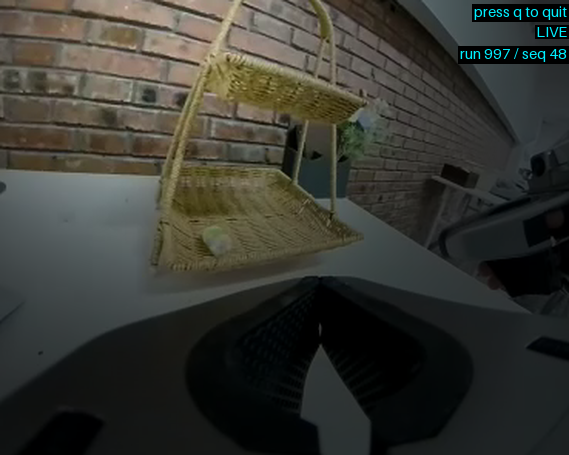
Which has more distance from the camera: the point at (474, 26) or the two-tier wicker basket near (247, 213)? The point at (474, 26).
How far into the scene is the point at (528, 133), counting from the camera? 102.4 in.
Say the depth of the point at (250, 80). 6.3 in.
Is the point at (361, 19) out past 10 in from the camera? Yes.
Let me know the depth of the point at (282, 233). 12.9 in.
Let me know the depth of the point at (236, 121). 22.3 in.
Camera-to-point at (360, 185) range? 37.7 in.
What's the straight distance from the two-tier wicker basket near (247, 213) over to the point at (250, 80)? 8.7 in.
